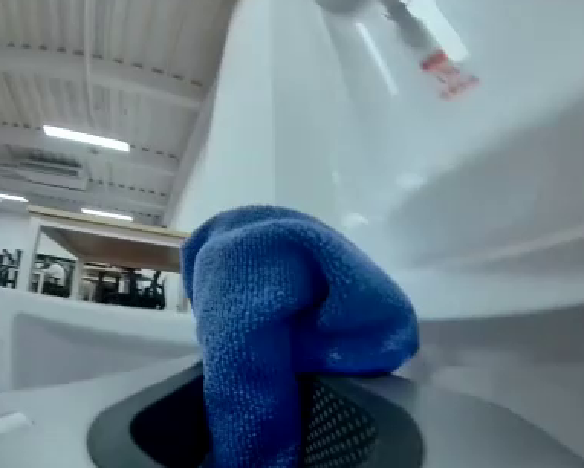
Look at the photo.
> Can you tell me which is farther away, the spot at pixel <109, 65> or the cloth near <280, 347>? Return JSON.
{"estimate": "spot at pixel <109, 65>"}
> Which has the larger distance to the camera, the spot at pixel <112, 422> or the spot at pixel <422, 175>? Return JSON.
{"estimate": "spot at pixel <422, 175>"}
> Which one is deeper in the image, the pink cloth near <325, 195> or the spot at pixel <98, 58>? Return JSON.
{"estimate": null}
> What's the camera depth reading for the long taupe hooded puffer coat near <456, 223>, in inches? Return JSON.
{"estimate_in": null}
